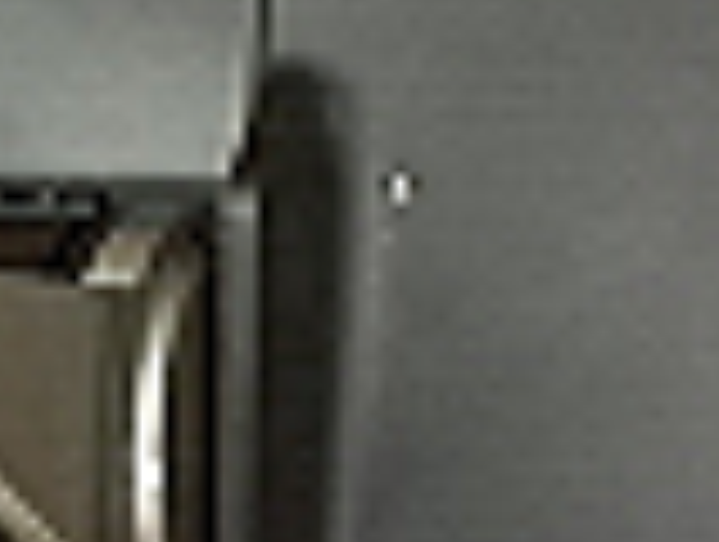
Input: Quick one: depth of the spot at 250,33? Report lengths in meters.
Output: 0.435 m
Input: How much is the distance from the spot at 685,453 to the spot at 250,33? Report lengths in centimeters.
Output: 20.0 cm
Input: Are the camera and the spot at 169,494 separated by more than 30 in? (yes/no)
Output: no
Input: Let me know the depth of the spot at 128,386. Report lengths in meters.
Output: 0.332 m
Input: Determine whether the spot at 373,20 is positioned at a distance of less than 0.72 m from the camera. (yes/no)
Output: yes
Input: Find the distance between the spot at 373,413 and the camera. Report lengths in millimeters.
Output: 391 mm
